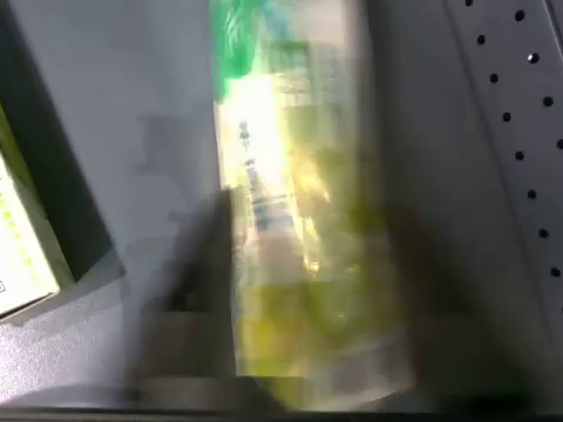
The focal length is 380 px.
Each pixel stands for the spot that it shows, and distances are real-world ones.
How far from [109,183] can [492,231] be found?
0.223 m

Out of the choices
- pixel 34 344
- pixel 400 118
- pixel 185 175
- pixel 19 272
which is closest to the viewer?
pixel 19 272

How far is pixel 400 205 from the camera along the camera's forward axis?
21.7 centimetres

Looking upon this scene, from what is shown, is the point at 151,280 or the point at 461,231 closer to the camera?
the point at 151,280

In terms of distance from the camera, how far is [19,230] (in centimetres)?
9.3

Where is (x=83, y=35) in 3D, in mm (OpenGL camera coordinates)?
(-78, 69, -150)

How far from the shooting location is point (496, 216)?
252 millimetres

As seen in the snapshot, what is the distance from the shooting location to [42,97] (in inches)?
5.48

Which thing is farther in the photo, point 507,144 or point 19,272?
point 507,144

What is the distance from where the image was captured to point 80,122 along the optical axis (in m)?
0.144

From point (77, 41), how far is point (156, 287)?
3.95 inches

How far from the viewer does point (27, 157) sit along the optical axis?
13.5cm

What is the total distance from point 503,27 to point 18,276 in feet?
0.900

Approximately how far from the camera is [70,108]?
143mm

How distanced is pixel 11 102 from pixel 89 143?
0.094ft

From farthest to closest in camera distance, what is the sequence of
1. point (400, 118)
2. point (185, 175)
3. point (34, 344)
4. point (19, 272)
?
point (400, 118) > point (185, 175) > point (34, 344) > point (19, 272)

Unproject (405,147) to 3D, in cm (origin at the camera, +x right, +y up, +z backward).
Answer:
(7.0, 3.6, -22.5)

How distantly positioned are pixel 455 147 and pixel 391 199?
65 mm

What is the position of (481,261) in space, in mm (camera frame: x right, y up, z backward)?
(120, -31, -238)

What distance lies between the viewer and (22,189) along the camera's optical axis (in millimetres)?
107

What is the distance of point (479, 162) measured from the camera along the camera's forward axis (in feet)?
0.826

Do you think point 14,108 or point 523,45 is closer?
point 14,108

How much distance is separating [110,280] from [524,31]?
0.840ft
